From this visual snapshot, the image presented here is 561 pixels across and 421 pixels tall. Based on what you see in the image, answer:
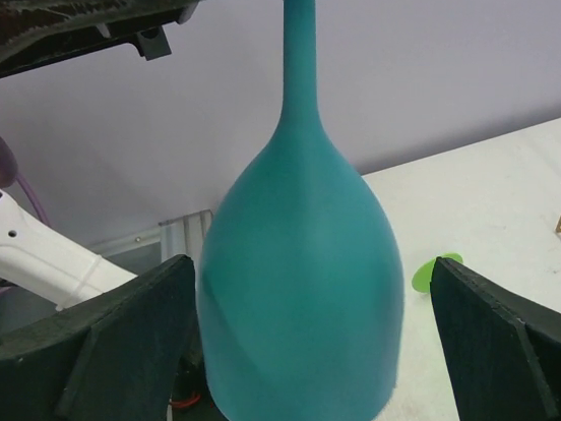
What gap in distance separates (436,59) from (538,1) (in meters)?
0.169

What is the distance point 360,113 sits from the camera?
27.84 inches

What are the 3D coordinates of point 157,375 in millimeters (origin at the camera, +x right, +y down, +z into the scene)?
(-32, 43, 118)

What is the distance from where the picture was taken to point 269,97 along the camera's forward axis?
0.656m

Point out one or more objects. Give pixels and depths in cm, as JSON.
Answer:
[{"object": "bowl", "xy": [300, 304], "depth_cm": 12.6}]

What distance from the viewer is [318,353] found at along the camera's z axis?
0.429 feet

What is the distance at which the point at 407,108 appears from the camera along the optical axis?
2.346 ft

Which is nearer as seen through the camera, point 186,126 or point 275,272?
point 275,272

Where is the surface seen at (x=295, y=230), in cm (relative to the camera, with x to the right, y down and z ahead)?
(0.4, 0.5, 12.3)

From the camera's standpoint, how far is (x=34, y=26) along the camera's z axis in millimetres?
88

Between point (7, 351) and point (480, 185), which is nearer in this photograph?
point (7, 351)

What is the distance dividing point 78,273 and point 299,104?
0.386 metres

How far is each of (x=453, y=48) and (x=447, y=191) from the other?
225 mm

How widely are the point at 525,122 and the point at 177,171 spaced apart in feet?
2.086

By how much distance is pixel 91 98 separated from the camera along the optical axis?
0.609 m

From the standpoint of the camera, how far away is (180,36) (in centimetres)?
57.3

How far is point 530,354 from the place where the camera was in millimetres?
77

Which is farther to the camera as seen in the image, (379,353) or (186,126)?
(186,126)
